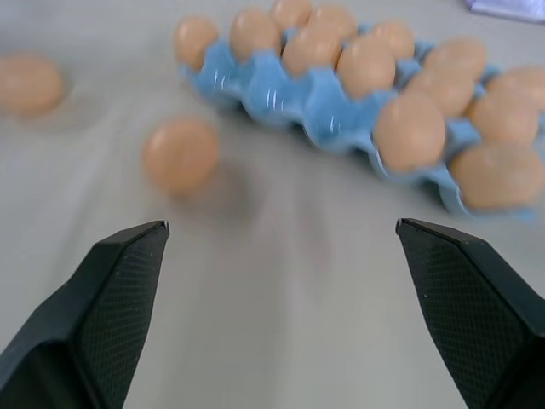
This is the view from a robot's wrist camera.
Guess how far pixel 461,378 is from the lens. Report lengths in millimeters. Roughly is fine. Roughly 70 millimetres.
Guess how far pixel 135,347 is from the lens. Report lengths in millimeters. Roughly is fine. Roughly 75 millimetres.
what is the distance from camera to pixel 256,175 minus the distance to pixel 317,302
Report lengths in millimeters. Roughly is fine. Roughly 54 millimetres.
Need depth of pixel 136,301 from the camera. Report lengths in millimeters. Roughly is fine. Roughly 76 millimetres.
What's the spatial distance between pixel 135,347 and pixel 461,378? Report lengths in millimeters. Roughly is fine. Roughly 71 millimetres.
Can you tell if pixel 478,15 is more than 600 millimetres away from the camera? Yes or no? No.
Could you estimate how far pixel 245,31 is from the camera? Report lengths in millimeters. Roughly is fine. Roughly 264 millimetres.
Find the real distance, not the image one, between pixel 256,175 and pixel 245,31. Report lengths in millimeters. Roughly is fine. Roughly 125 millimetres.
